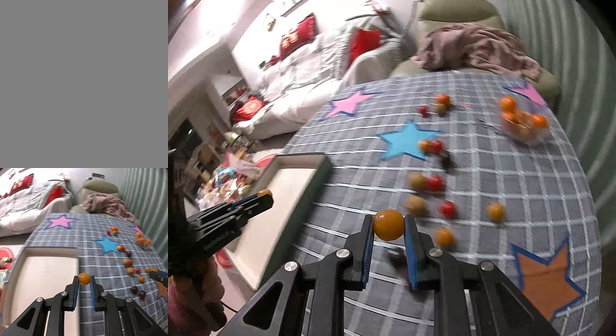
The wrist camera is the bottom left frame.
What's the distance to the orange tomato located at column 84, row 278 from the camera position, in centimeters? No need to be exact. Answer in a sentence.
Along the camera's viewing axis, the orange tomato located at column 84, row 278 is 11 centimeters out.
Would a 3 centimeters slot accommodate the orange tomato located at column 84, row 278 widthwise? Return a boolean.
True
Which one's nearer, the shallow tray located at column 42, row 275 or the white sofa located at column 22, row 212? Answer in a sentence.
In this photo, of the shallow tray located at column 42, row 275 and the white sofa located at column 22, row 212, the one closer to the camera is the shallow tray.
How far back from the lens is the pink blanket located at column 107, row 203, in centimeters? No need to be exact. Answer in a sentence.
From the viewpoint of this photo, the pink blanket located at column 107, row 203 is 83 centimeters away.
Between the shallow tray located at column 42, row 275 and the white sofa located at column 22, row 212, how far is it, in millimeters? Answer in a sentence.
The Euclidean distance from the white sofa located at column 22, row 212 to the shallow tray located at column 42, row 275 measures 1345 millimeters.
